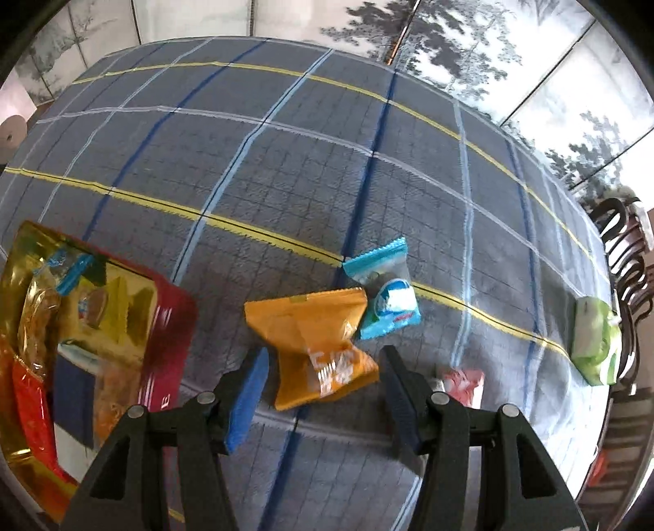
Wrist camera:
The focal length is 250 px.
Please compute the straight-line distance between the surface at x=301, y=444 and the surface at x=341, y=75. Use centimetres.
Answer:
37.7
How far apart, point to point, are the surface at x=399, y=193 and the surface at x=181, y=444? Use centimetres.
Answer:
21.2
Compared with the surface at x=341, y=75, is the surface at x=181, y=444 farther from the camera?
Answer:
No.
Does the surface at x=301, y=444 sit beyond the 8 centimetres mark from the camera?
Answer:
Yes.
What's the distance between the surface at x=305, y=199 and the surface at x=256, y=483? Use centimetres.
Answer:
20.0
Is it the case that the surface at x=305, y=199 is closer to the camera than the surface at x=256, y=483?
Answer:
No.
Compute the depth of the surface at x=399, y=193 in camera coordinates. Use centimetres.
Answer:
19.3
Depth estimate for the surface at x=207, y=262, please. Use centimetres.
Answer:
15.1
